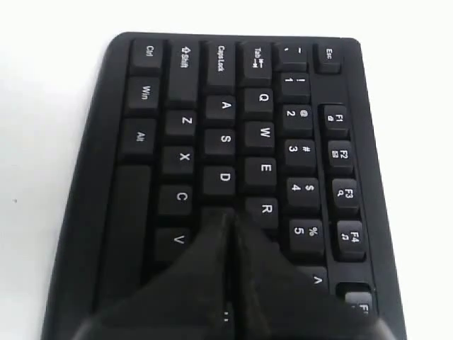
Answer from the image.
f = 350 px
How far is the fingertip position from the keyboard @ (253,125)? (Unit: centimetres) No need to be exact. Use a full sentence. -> The separation between the fingertips and the keyboard measures 7 cm.
